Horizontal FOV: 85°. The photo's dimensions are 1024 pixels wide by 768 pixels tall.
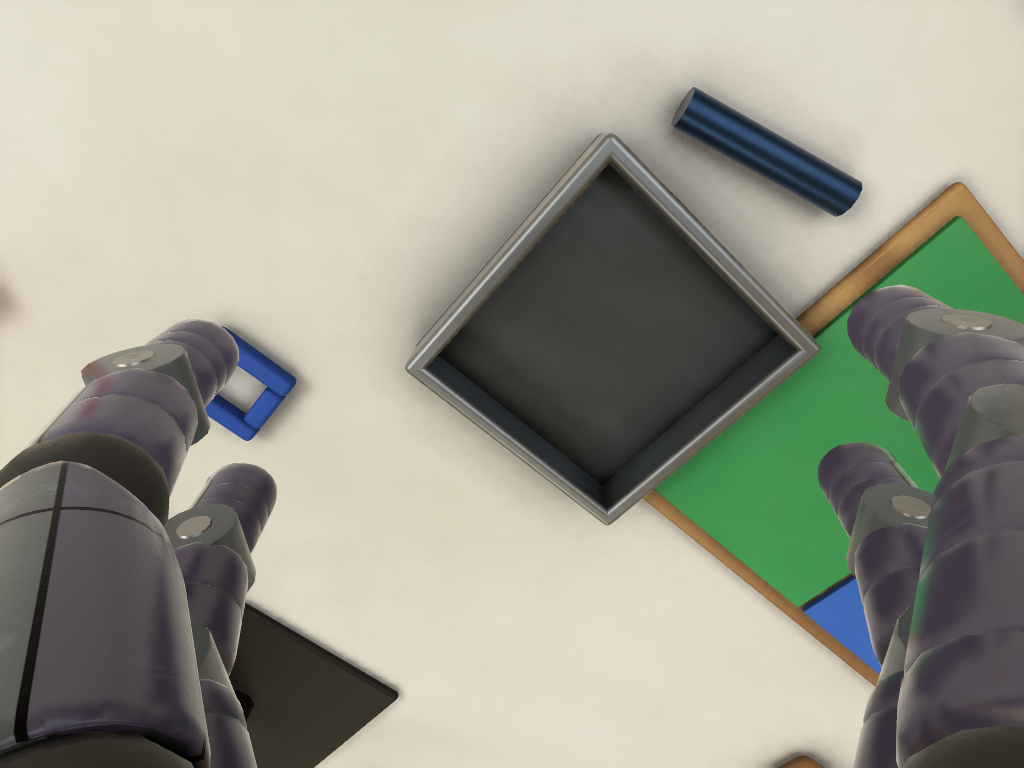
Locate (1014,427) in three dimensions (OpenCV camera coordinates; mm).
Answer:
(65, 6, 72)

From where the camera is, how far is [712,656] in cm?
35.7

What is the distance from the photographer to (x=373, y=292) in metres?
0.264

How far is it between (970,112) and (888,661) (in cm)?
23.6

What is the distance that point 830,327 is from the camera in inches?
10.04

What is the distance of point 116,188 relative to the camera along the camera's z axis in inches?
9.77

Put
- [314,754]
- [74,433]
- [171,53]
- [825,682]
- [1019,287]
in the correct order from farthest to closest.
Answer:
[314,754]
[825,682]
[1019,287]
[171,53]
[74,433]

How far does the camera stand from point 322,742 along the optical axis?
39.5 cm

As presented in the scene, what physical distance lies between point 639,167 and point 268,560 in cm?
29.7

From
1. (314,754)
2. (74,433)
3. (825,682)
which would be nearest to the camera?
(74,433)

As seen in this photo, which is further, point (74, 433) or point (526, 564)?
point (526, 564)

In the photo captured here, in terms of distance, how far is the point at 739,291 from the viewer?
232 mm

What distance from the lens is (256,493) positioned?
156 millimetres

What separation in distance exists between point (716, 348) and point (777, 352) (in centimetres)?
2.6

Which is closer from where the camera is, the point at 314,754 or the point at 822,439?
the point at 822,439

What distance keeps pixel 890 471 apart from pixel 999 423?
7.7cm

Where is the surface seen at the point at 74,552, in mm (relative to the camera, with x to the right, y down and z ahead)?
(-47, 18, 60)

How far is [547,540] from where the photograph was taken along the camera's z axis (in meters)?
0.322

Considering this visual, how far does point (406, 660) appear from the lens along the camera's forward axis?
36.7cm

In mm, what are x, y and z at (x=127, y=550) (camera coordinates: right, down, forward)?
(-44, 19, 64)

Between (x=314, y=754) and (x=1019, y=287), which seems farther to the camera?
(x=314, y=754)

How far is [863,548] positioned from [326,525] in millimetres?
275
